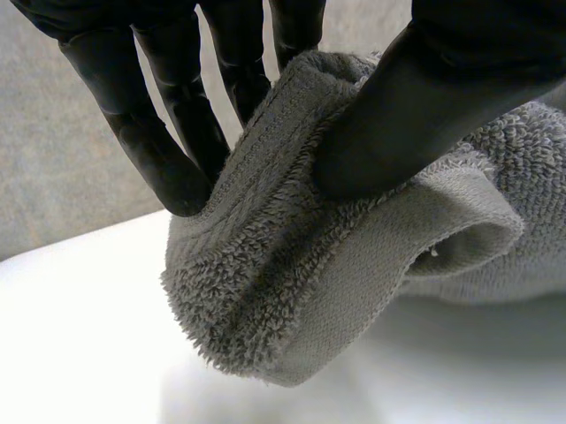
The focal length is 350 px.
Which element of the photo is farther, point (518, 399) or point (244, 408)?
point (244, 408)

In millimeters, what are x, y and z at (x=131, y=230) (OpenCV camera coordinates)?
(-286, 29, 648)

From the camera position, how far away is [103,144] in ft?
2.099

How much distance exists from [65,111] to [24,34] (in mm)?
125

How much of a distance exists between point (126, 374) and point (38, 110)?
505mm

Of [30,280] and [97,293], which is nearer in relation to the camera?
[97,293]

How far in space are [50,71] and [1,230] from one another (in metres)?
0.305

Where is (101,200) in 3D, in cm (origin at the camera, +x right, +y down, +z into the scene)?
(-35.4, -2.9, 67.0)

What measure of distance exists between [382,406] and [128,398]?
21.5 cm

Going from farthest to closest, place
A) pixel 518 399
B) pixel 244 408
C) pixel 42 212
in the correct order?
pixel 42 212 > pixel 244 408 > pixel 518 399

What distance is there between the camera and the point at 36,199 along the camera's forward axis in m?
0.633

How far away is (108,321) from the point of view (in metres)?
0.403

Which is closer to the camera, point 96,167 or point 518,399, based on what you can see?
point 518,399

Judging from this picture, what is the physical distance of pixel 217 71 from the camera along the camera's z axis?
66.3 centimetres

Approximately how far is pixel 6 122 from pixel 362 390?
2.243 ft

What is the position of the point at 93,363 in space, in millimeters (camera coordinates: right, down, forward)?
(-191, 149, 344)

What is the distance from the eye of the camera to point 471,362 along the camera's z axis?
0.267m

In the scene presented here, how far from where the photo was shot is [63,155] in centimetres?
62.4

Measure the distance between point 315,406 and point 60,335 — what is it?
30.8 centimetres

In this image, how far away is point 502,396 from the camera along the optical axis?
239mm

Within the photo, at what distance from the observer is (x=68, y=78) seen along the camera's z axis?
590 millimetres

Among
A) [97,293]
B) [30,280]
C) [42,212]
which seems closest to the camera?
[97,293]

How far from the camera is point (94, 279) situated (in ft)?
1.633
